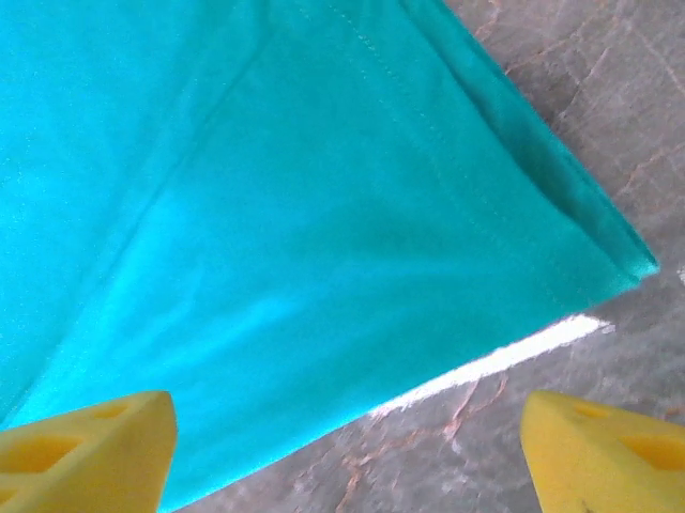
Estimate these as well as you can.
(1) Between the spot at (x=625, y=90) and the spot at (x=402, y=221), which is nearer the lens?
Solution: The spot at (x=625, y=90)
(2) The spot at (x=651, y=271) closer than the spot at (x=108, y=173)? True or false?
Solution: True
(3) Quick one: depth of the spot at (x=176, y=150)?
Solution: 5.8 inches
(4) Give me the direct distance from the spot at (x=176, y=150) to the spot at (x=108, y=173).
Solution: 1.5 inches
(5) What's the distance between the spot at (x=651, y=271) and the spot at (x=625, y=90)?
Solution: 1.8 inches
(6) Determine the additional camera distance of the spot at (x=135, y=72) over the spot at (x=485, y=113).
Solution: 1.4 inches
